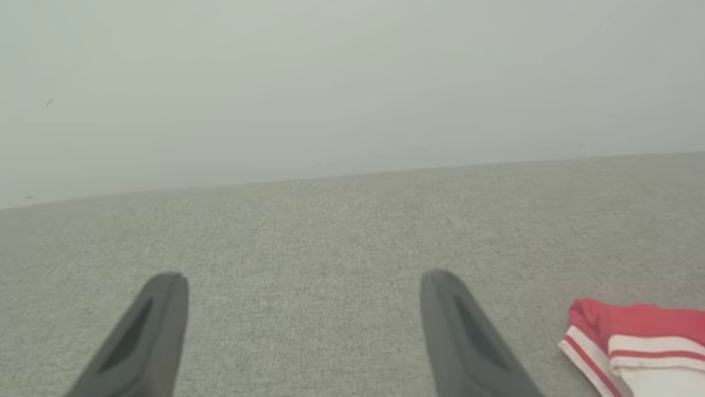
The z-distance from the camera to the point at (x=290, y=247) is 0.389 m.
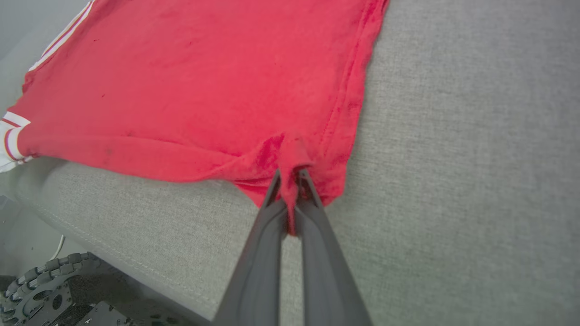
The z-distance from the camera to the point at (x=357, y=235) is 0.127 m.
